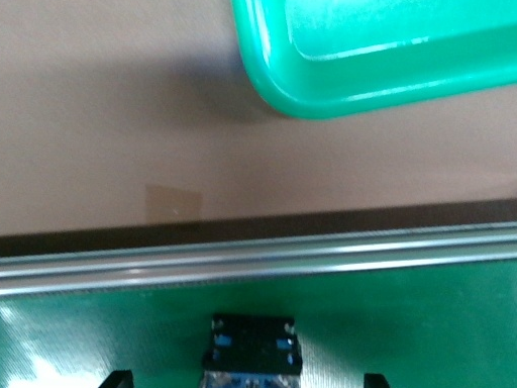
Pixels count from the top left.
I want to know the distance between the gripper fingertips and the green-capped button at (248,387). approx. 0.7 in
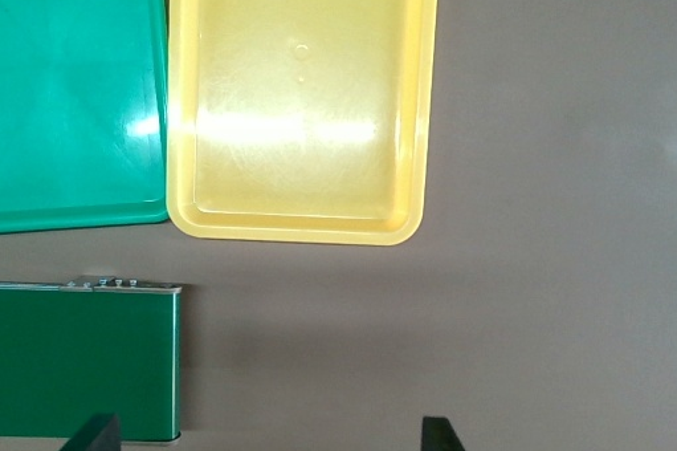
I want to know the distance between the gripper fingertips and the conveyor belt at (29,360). approx. 16.8 in
